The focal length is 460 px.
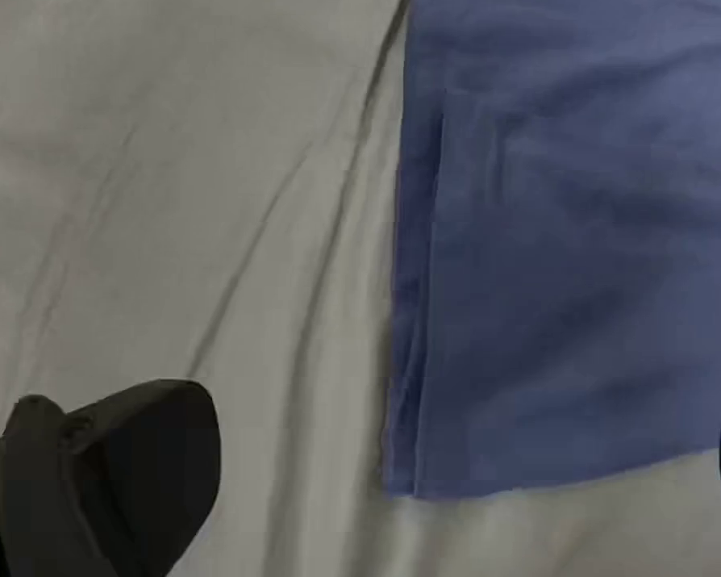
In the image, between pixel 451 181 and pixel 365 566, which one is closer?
pixel 365 566

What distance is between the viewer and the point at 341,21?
0.704ft

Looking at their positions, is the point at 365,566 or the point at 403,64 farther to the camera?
the point at 403,64

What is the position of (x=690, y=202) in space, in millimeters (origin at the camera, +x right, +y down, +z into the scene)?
(170, -37, 192)

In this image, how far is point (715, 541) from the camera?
0.530 ft

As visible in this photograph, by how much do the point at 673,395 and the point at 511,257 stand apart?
0.333 feet

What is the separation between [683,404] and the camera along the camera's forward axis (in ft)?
0.57

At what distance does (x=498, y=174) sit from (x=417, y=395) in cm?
10.4

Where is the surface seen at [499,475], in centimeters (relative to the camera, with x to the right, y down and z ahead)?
(5.1, 7.8, 17.3)

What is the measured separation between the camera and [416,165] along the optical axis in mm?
199

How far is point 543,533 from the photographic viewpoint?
0.551 feet

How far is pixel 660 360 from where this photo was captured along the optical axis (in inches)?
7.03

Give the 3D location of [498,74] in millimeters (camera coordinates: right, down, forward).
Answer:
(68, -108, 207)

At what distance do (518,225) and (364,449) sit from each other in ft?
0.38

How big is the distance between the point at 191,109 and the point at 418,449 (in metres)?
0.18

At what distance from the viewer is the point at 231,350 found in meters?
0.18

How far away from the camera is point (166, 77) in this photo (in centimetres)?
20.9

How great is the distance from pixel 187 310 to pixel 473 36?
0.20m

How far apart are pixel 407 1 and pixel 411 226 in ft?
0.43

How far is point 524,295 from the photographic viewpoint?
0.19 meters
